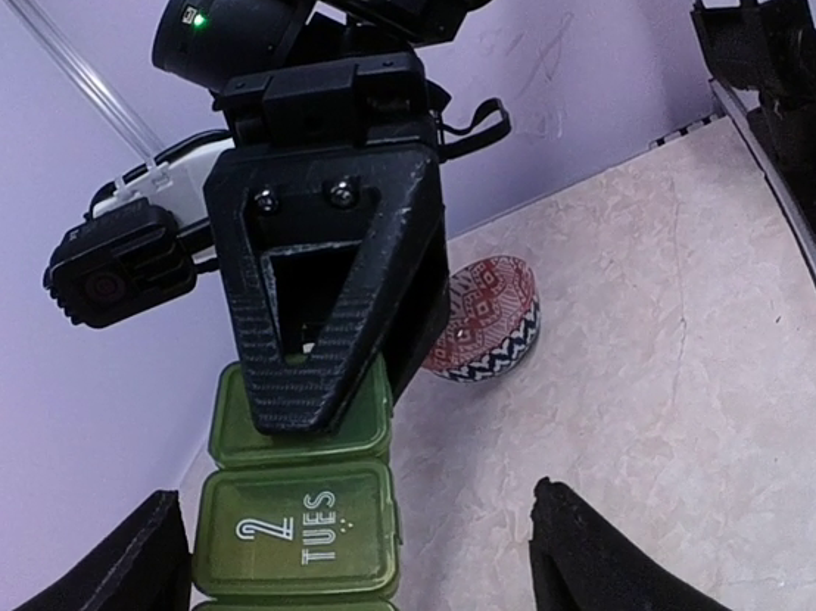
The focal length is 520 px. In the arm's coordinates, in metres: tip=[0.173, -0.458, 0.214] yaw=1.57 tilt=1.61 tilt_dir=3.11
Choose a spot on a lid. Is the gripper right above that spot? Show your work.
Lid: pixel (310, 533)
Where the gripper would land: (358, 516)
Error right in the image ≈ -0.005 m
Error up in the image ≈ -0.008 m
Image right, in the arm's axes = (cos(yaw), sin(yaw)) = (cos(1.57), sin(1.57)) = (0.001, 1.000)
Image up, in the arm's axes = (-sin(yaw), cos(yaw)) = (-1.000, 0.001)
Move = error right × image right + error up × image up = -0.005 × (0.001, 1.000) + (-0.008) × (-1.000, 0.001) = (0.008, -0.005) m
Target = tip + move = (0.173, -0.458) + (0.008, -0.005) = (0.181, -0.463) m
Length of the move = √(0.008² + (-0.005)²) = 0.009 m
Lined up (within 0.02 m)? 0.009 < 0.02, so yes
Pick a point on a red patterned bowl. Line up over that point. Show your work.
Red patterned bowl: pixel (492, 287)
Where the gripper would land: (358, 516)
Error right in the image ≈ 0.025 m
Error up in the image ≈ 0.327 m
Image right, in the arm's axes = (cos(yaw), sin(yaw)) = (cos(1.57), sin(1.57)) = (0.001, 1.000)
Image up, in the arm's axes = (-sin(yaw), cos(yaw)) = (-1.000, 0.001)
Move = error right × image right + error up × image up = 0.025 × (0.001, 1.000) + 0.327 × (-1.000, 0.001) = (-0.327, 0.025) m
Target = tip + move = (0.173, -0.458) + (-0.327, 0.025) = (-0.154, -0.433) m
Length of the move = √((-0.327)² + 0.025²) = 0.328 m
Already lined up (within 0.02 m)? 0.328 ≥ 0.02, so no
